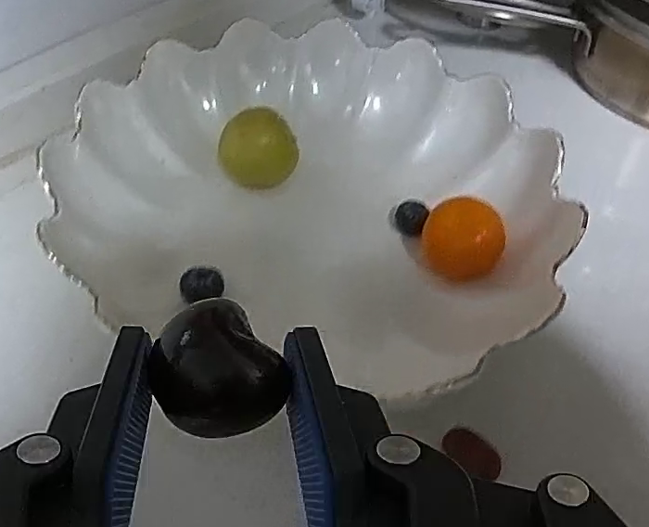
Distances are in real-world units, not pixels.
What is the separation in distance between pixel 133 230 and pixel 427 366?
0.172m

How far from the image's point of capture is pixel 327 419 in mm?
86

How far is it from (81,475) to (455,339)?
8.76 inches

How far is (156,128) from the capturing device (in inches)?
13.14

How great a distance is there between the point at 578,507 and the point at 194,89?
338mm

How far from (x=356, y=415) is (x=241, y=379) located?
0.025m

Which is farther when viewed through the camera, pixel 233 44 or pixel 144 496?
pixel 233 44

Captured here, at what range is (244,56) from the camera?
0.359m

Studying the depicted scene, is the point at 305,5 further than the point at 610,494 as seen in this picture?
Yes

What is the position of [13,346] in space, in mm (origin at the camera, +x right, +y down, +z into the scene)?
(-160, 48, 265)

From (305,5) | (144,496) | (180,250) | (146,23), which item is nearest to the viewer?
(144,496)

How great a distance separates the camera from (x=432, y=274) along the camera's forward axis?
0.312 metres

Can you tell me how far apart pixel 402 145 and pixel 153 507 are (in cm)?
26.7

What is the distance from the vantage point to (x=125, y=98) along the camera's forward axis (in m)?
0.319

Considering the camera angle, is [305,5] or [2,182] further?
[305,5]

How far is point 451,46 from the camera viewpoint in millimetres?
513

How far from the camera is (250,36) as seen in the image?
36.0 cm

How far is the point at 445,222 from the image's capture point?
0.294 m

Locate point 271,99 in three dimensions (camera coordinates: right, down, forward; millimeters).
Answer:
(-34, -109, 369)

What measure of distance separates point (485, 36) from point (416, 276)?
0.343 metres

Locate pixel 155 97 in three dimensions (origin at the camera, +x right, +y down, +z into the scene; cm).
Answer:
(-10.4, -10.3, 33.3)

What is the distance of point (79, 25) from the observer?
1.176 ft

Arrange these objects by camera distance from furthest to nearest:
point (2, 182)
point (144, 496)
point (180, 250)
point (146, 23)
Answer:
point (146, 23), point (2, 182), point (180, 250), point (144, 496)
